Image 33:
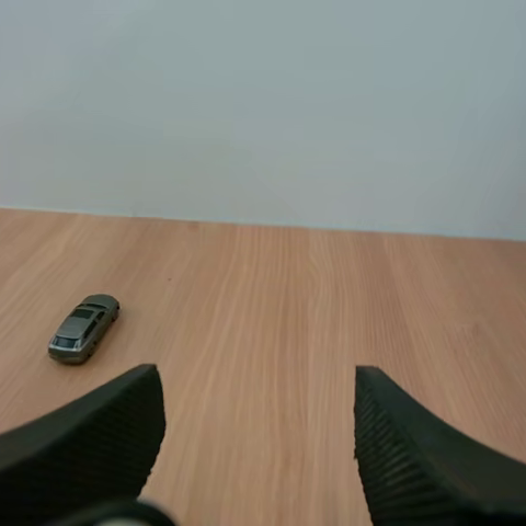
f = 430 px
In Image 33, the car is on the left.
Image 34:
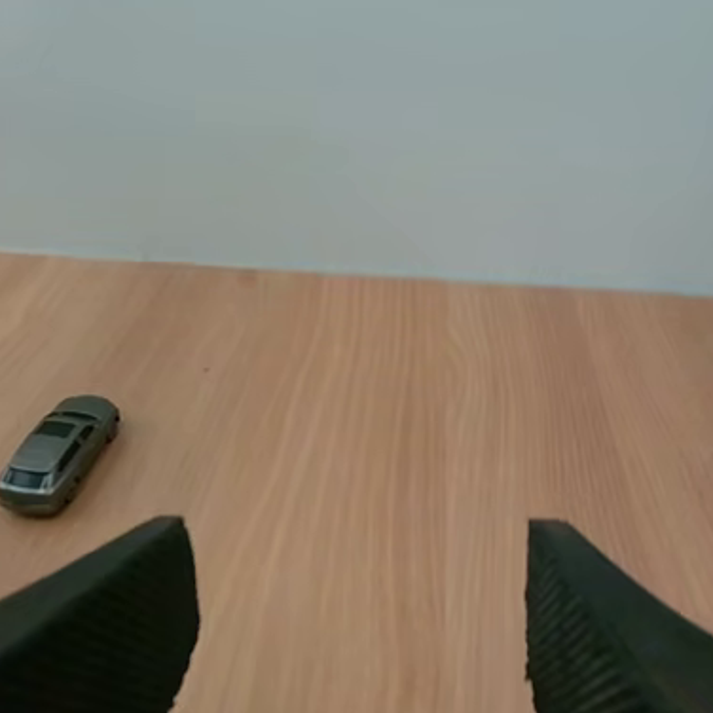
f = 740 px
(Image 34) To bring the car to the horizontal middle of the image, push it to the right.
